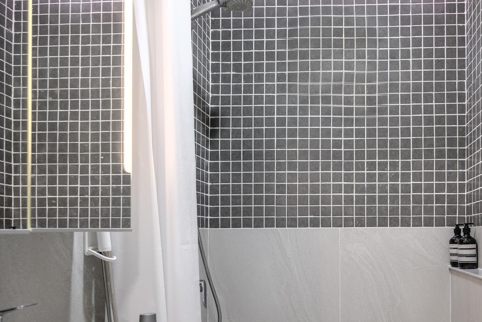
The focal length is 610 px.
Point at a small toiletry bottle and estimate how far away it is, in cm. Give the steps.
Pixel: (467, 250)
Endpoints: (466, 223), (468, 269)
Size in the image = sqrt((468 - 466)^2 + (269 - 223)^2) = 46 px
Physical size: about 17.2 cm
Distance from the camera = focal length * physical size / size in the image = 610 * 17.2 / 46 = 228.1 cm
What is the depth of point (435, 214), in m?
2.471
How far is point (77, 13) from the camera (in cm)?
154.4
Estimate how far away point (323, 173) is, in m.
2.491
